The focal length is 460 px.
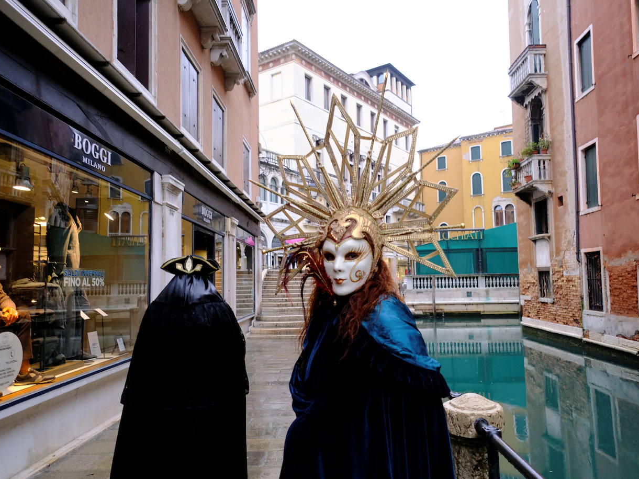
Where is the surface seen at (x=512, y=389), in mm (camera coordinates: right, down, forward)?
(3928, 3056, 9167)

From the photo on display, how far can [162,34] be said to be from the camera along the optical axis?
7.39m

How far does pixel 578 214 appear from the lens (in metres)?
14.1

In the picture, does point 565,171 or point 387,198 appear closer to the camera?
point 387,198

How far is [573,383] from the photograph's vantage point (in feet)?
30.9

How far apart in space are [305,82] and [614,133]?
20.5 metres

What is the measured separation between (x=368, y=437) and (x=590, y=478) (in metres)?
4.85

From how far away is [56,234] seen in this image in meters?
5.08

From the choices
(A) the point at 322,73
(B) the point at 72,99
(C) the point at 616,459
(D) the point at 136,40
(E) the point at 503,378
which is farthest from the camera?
(A) the point at 322,73

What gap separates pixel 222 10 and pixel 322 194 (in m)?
8.69

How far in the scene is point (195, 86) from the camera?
9.33 metres

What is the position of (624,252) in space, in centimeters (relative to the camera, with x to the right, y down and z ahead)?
(791, 33, 1159)

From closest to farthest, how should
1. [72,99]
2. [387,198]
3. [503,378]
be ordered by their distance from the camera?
[387,198] → [72,99] → [503,378]

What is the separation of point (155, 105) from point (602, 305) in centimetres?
1273

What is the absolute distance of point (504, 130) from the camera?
3635 cm

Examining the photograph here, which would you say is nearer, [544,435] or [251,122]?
[544,435]

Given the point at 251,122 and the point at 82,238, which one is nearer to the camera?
the point at 82,238

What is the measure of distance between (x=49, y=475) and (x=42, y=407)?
63 centimetres

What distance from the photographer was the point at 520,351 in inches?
523

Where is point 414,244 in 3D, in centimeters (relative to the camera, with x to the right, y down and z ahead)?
(72, 4, 340)

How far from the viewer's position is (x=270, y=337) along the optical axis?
42.8 ft

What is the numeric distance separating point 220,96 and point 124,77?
5687 millimetres

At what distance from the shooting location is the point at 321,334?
2575 millimetres
